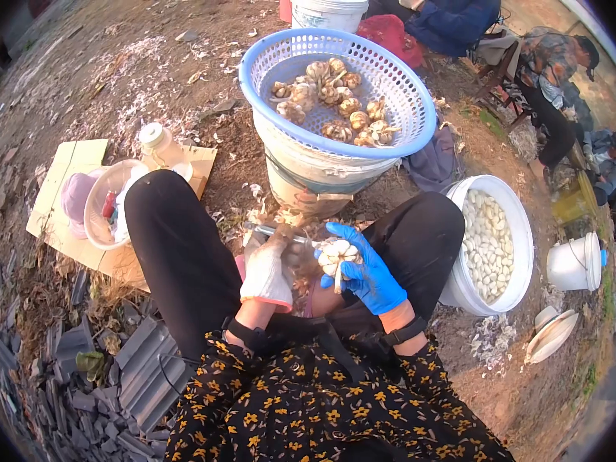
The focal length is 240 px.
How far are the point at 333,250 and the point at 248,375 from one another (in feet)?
0.761

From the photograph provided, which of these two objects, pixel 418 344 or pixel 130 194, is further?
pixel 418 344

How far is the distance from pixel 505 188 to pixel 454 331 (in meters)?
0.552

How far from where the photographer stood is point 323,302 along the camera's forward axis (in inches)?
22.49

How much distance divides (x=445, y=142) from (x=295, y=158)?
2.565 ft

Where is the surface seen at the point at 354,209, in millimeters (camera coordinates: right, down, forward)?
(148, -70, 744)

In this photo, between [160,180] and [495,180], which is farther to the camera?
[495,180]

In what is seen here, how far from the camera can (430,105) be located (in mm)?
365

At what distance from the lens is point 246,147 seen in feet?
2.484

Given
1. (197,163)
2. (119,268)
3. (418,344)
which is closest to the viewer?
(418,344)

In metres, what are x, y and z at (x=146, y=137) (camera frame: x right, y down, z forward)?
(-0.395, -0.232, 0.446)

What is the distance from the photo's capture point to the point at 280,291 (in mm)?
341

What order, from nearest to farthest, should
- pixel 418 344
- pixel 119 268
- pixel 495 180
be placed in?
1. pixel 418 344
2. pixel 495 180
3. pixel 119 268

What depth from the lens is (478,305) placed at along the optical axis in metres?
0.355

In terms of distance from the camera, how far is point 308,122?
42.6cm

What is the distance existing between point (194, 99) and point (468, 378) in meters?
1.614

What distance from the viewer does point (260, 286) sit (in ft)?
1.047

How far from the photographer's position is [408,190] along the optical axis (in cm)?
79.2

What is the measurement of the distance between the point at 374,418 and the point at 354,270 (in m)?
0.197

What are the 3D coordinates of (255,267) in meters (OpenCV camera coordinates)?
(-0.076, 0.052, 0.334)

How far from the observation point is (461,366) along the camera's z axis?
2.263 feet

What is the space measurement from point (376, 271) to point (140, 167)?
2.153 feet

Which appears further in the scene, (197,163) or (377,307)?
(197,163)
